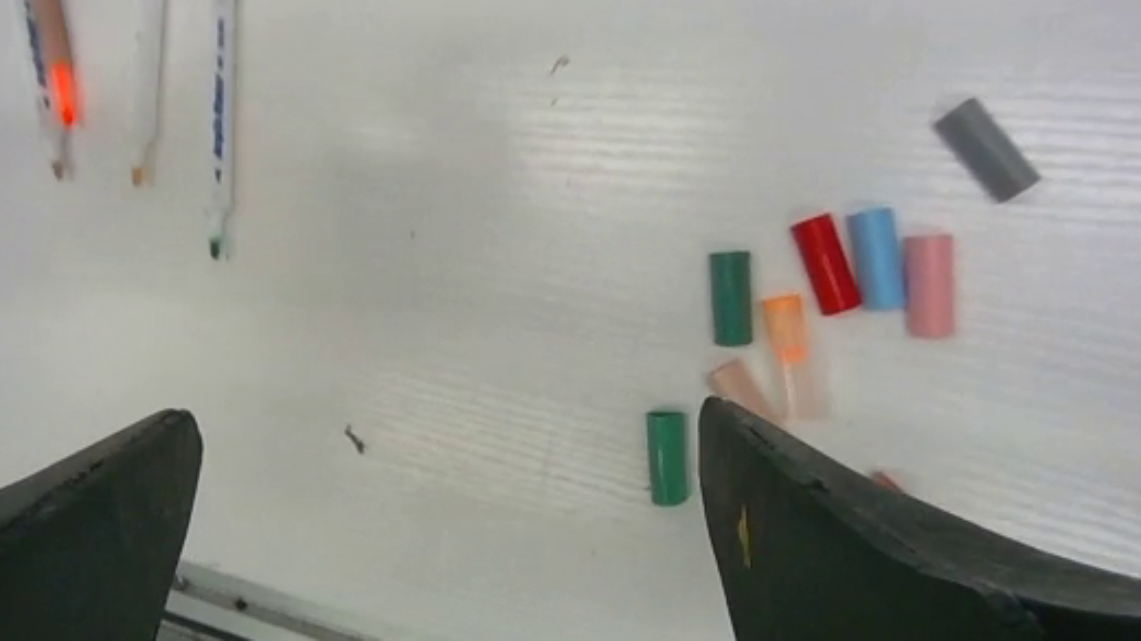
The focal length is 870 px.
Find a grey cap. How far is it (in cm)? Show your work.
Position in the image: (977, 139)
Opposite edges: (953, 110), (1019, 192)
Apparent size = √((1019 - 953)² + (192 - 110)²) = 105 px
Real size ≈ 2.9 cm
Distance from the camera = focal length · real size / apparent size = 870 · 2.9 / 105 = 24.0 cm
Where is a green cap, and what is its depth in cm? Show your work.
Position in the image: (731, 299)
Opposite edges: (728, 251), (734, 345)
Apparent size = √((734 - 728)² + (345 - 251)²) = 94 px
Real size ≈ 3.0 cm
Distance from the camera = focal length · real size / apparent size = 870 · 3.0 / 94 = 27.8 cm
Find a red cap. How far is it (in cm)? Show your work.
Position in the image: (815, 233)
Opposite edges: (810, 218), (843, 311)
Apparent size = √((843 - 810)² + (311 - 218)²) = 99 px
Real size ≈ 3.0 cm
Distance from the camera = focal length · real size / apparent size = 870 · 3.0 / 99 = 26.4 cm
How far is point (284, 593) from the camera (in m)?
0.349
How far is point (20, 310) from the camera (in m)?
0.393
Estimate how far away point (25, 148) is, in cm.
38.6
